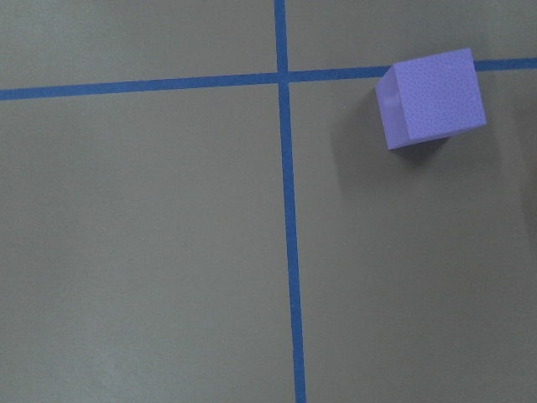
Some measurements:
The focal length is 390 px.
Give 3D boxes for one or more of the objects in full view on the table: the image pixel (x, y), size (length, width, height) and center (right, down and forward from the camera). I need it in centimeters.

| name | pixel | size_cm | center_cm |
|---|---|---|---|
| purple cube | [419, 100] | [6.5, 6.3, 5.9] | [13.1, -8.1, 33.0] |

